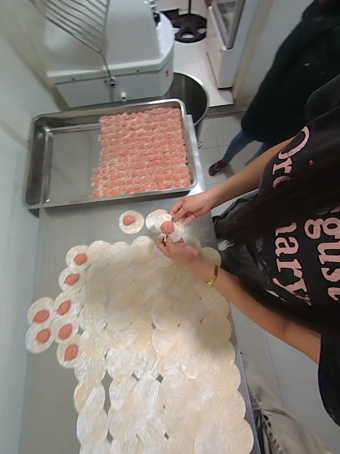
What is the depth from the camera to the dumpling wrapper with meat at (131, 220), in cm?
51.8
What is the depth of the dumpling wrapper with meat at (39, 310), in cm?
45.3
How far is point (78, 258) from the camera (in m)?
0.483
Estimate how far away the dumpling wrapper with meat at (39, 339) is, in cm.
44.0
